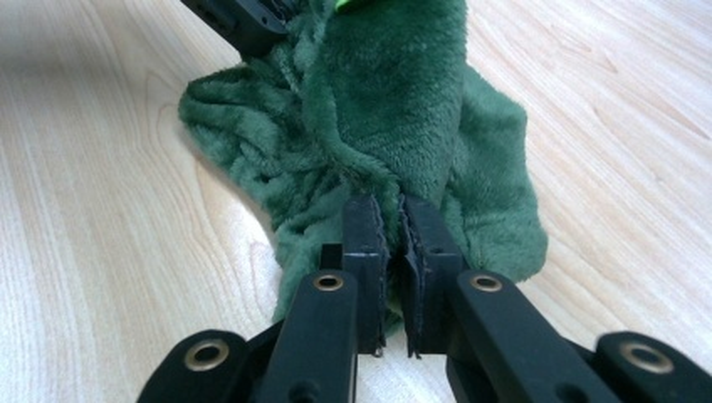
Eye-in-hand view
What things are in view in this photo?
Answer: A green fuzzy cloth on a light wood-grain surface, the black gripper at the bottom, and part of another black device at the top.
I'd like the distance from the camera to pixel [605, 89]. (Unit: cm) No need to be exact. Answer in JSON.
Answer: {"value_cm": 25}
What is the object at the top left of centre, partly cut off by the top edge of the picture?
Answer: Part of a black device
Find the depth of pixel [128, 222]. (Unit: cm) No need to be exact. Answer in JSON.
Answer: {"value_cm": 16}
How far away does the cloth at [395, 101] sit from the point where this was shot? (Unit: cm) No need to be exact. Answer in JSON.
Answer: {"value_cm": 11}
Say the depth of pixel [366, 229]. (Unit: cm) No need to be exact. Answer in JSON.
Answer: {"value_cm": 9}
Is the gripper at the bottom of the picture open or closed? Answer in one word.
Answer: Closed
